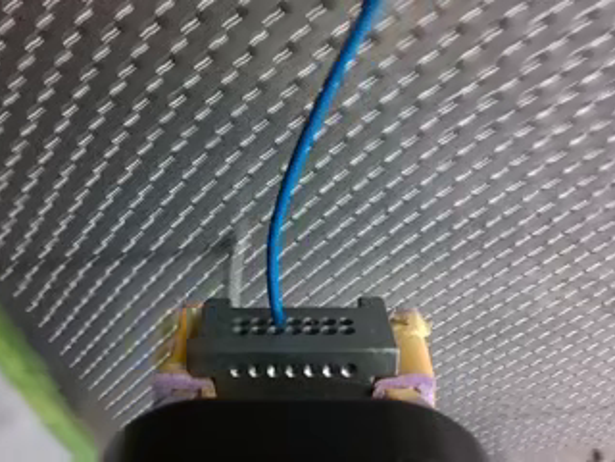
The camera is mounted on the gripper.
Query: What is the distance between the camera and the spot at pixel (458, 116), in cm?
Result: about 31.1 cm
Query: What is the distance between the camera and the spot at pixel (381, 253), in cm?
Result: about 38.7 cm
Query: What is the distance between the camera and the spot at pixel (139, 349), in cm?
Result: about 47.8 cm
